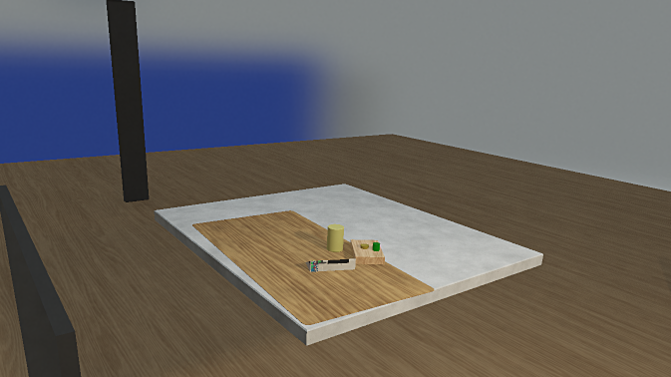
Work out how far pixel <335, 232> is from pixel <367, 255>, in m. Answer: approx. 0.09 meters
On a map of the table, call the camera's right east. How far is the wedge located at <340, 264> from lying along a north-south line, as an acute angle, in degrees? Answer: approx. 74 deg
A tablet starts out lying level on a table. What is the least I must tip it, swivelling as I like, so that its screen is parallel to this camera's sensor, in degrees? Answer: approx. 76 deg
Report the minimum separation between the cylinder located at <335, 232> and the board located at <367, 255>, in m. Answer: approx. 0.02 meters
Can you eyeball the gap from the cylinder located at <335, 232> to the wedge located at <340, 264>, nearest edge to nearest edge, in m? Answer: approx. 0.05 meters
